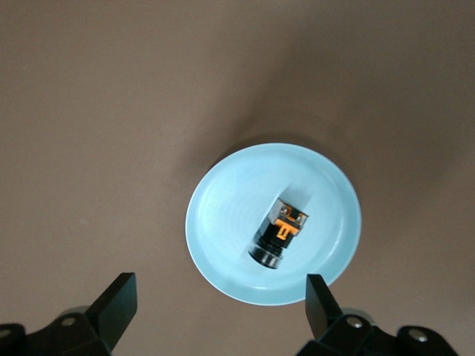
Measured in 3D, the distance from the plate at pixel x=223, y=222 to the switch at pixel x=280, y=236 is 0.07 m.
The plate at pixel x=223, y=222 is approximately 0.18 m in width.
In this image, the depth of the switch at pixel x=280, y=236 is roughly 0.28 m.
